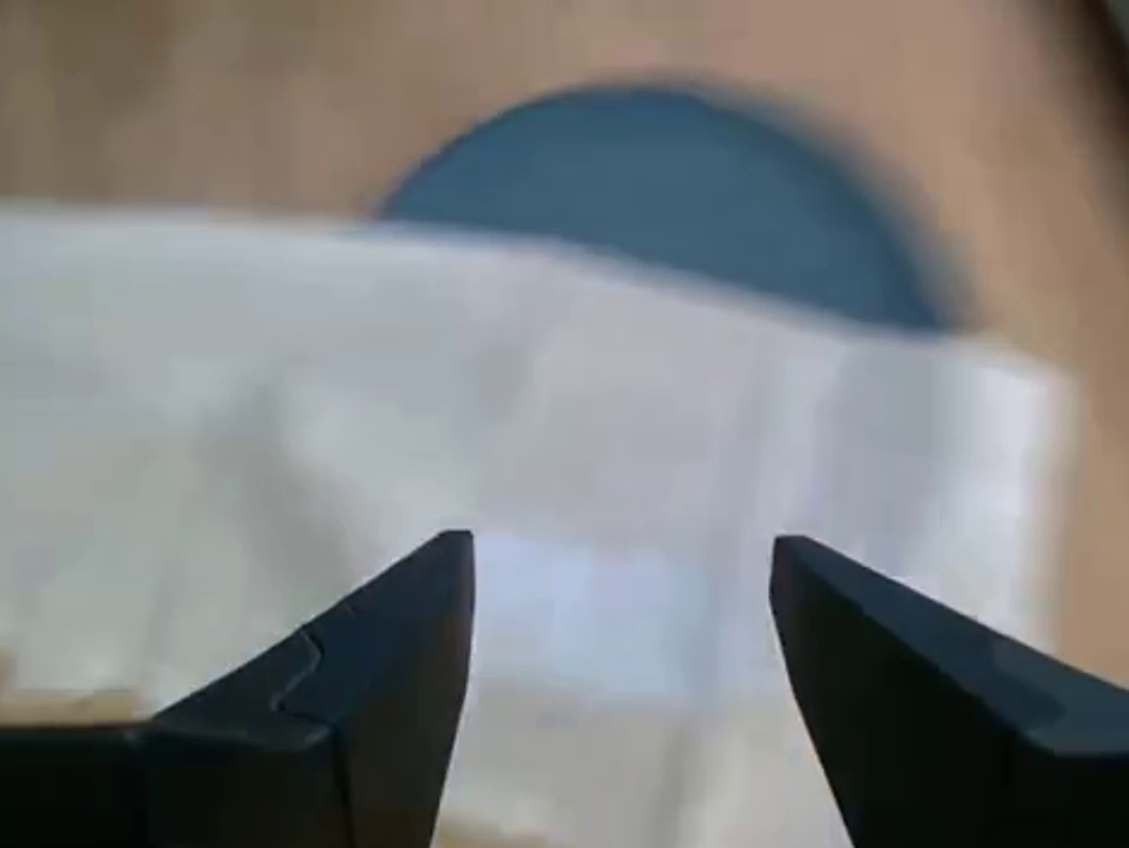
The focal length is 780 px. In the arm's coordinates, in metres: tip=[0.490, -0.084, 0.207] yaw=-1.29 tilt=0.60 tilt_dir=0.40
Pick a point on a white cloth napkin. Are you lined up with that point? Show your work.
White cloth napkin: at (236, 397)
Spot straight below the gripper: (624, 607)
Offset right in the picture: about -0.168 m
Offset up in the picture: about 0.088 m
Picture right, in the arm's axes = (cos(yaw), sin(yaw)) = (cos(-1.29), sin(-1.29)) = (0.277, -0.961)
Picture up, in the arm's axes = (-sin(yaw), cos(yaw)) = (0.961, 0.277)
Move = offset right * picture right + offset up * picture up = -0.168 * (0.277, -0.961) + 0.088 * (0.961, 0.277) = (0.038, 0.186) m
New position = tip + move = (0.490, -0.084) + (0.038, 0.186) = (0.528, 0.102) m
Length of the move = sqrt(0.038^2 + 0.186^2) = 0.190 m
Lined up (within 0.02 m)? 0.190 >= 0.02, so no
